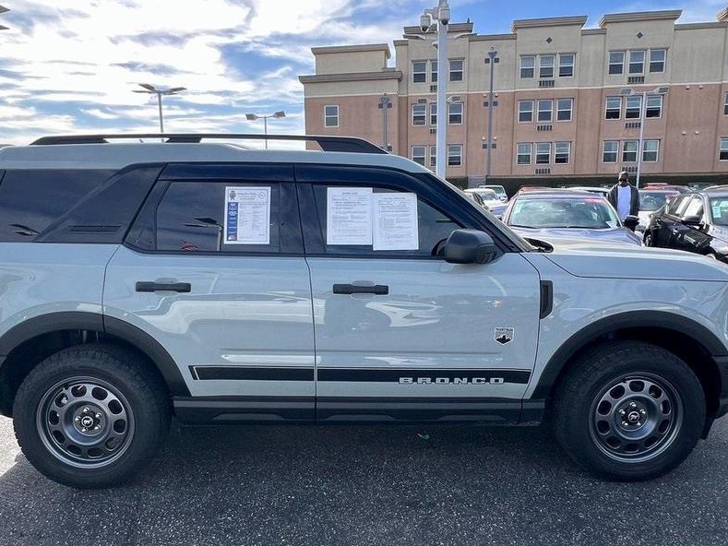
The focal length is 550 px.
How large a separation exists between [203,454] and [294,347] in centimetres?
117

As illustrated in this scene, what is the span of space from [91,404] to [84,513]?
0.58m

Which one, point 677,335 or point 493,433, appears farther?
point 493,433

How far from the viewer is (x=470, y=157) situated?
41.3 metres

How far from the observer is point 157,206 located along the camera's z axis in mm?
3101

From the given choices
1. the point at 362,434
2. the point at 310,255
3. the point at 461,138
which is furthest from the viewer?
the point at 461,138

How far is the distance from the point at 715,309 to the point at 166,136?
334cm

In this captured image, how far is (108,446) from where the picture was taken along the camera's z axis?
3.16 m

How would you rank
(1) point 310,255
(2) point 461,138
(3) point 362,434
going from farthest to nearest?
(2) point 461,138, (3) point 362,434, (1) point 310,255

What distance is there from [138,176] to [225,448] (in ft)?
6.07

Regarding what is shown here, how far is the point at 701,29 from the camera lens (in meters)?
37.9

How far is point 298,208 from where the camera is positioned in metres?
3.12

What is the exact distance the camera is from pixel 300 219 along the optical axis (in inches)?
122

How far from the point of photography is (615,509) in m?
2.97

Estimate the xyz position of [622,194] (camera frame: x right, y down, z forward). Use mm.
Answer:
(5108, -1559, 10932)

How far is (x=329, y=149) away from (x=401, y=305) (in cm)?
112

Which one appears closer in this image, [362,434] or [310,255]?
[310,255]

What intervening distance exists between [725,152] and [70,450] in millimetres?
45929

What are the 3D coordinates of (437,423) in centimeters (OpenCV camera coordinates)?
(43, 87, 317)

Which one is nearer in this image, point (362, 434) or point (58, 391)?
point (58, 391)

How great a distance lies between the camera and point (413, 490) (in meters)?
3.16

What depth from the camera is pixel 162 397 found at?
124 inches

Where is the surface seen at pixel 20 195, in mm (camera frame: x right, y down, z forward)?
(-1924, -432, 3081)
